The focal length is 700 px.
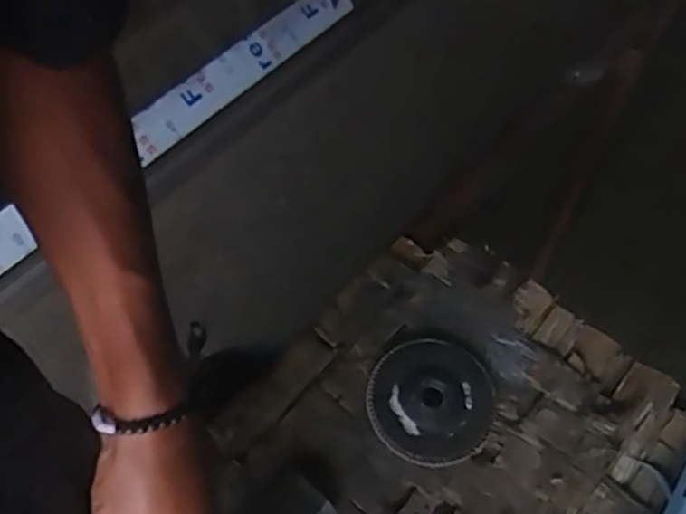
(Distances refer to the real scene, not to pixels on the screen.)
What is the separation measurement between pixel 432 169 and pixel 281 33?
518 millimetres

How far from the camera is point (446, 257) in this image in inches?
23.53

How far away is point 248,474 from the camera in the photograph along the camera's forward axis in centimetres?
49.4

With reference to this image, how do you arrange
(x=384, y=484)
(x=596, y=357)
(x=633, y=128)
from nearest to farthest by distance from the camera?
(x=384, y=484)
(x=596, y=357)
(x=633, y=128)

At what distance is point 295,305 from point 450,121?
58.3cm

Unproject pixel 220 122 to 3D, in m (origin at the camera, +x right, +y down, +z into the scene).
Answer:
(-0.306, -0.335, 1.748)

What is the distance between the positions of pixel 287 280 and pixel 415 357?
3.618 ft

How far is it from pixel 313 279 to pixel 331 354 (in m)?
1.085

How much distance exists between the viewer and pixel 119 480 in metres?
0.334

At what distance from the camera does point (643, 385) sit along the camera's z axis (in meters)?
0.534

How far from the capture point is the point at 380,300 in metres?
0.574

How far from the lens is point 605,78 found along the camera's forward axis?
150.0 centimetres

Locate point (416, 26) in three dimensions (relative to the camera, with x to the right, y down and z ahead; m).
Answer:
(0.187, -0.584, 1.778)

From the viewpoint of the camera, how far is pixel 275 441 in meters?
0.506

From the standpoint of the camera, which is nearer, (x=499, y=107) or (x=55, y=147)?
(x=55, y=147)

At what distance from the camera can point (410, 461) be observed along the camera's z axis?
1.651 ft

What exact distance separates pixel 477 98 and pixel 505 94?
7.2 cm

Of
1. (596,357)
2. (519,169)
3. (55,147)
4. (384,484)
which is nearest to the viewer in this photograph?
(55,147)

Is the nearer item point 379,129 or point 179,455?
point 179,455

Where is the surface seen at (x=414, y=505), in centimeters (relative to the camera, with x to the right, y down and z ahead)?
(5.0, 17.4, 49.2)

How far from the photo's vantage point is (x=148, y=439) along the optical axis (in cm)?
32.8

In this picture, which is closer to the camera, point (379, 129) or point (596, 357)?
point (596, 357)

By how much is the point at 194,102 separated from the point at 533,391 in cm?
133.6
